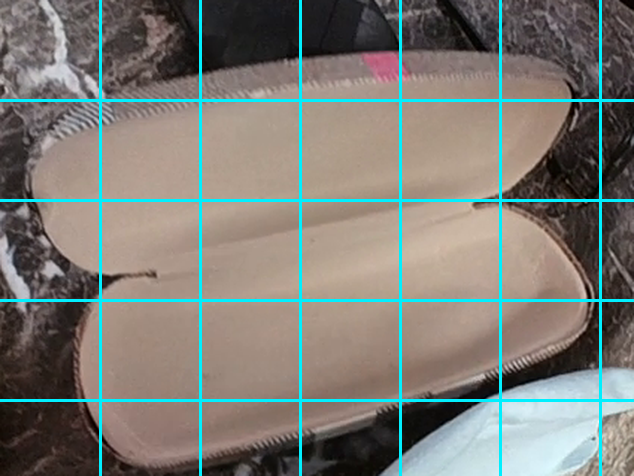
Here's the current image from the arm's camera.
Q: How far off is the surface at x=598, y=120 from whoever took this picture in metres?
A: 0.210
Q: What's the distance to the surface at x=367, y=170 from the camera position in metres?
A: 0.147
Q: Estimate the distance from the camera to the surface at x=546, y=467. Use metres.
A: 0.161
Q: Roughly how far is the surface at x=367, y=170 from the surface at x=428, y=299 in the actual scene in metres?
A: 0.049
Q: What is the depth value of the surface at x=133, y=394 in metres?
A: 0.131
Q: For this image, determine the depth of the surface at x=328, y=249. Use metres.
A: 0.160
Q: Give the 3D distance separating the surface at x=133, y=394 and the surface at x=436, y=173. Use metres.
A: 0.112
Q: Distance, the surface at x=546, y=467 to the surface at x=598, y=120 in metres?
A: 0.157
